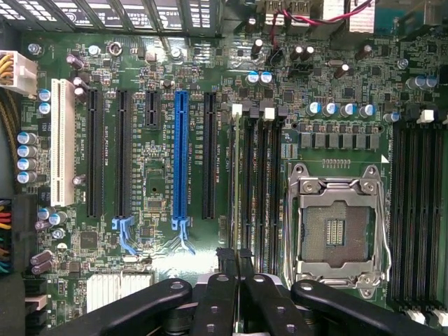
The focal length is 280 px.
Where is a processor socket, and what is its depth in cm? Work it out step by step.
Location: (335, 223)
Opposite edges: (283, 229), (385, 232)
Size in pixels = √((385 − 283)² + (232 − 229)²) = 102 px
Real size ≈ 8.0 cm
Distance from the camera = focal length × real size / size in pixels = 280 × 8.0 / 102 = 22.0 cm
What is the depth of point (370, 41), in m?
0.21
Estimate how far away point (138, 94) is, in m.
0.20
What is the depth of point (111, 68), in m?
0.20
